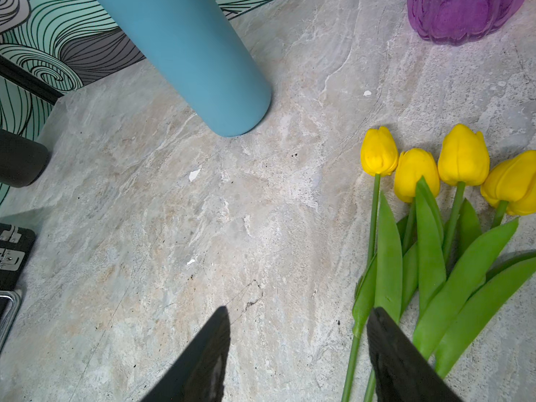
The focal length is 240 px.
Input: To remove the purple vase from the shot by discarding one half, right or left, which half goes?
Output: right
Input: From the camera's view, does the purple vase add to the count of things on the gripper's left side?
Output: no
